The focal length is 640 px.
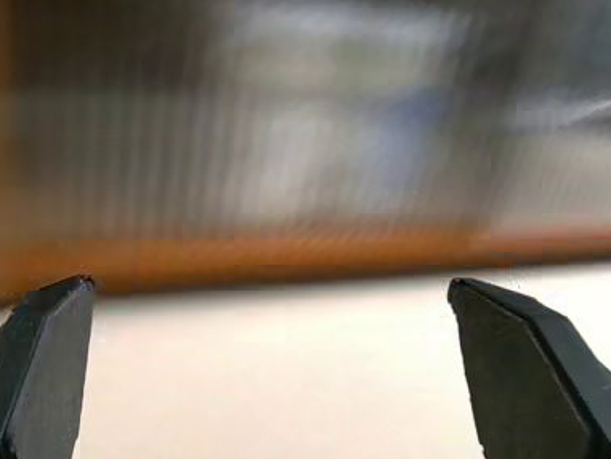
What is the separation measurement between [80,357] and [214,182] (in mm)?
120

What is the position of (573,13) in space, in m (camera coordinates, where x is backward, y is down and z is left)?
(-0.253, -0.080, -0.099)

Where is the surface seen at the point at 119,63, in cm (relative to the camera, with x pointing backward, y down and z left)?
(-17.9, -4.7, 5.3)

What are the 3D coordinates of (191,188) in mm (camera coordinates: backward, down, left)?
(-208, -13, 37)

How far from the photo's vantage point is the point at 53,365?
0.080m

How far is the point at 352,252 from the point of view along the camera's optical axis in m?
0.246

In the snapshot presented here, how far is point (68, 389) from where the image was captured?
0.087 metres

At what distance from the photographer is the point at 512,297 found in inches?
3.95

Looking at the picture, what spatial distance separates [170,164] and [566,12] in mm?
159

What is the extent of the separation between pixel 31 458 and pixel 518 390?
0.063 meters

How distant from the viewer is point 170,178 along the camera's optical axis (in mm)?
202

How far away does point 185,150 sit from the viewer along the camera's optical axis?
0.201 meters

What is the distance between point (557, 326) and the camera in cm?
8.9

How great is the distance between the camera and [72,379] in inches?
3.53

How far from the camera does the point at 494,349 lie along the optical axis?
98 millimetres
